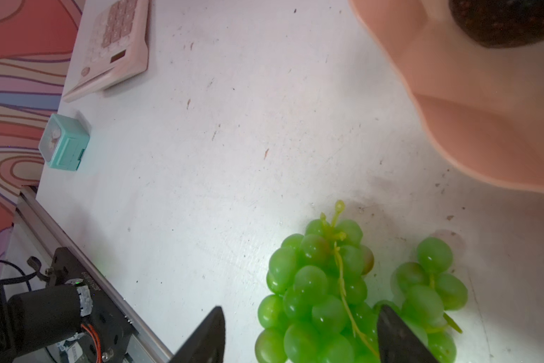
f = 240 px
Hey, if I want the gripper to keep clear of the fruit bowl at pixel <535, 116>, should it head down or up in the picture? down
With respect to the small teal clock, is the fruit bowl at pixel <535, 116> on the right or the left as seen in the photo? right
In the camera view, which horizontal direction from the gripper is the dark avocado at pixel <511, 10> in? right
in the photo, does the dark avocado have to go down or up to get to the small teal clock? down
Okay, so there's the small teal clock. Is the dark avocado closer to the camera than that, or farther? closer
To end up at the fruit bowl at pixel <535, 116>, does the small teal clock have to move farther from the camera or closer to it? closer
